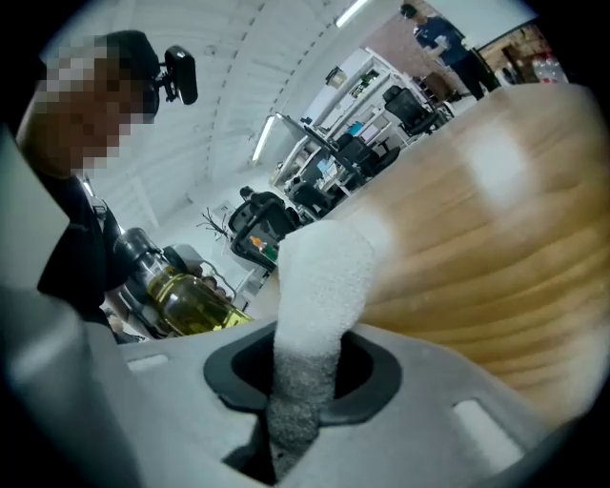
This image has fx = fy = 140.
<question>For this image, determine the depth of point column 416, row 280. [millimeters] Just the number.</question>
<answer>113</answer>
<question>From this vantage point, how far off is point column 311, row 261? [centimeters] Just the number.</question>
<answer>8.5</answer>
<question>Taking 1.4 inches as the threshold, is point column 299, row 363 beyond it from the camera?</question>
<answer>Yep.</answer>
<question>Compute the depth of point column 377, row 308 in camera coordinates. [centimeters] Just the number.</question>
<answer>13.1</answer>
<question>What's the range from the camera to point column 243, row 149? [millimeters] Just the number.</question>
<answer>3074</answer>
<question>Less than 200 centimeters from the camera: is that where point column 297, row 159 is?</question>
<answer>Nope.</answer>
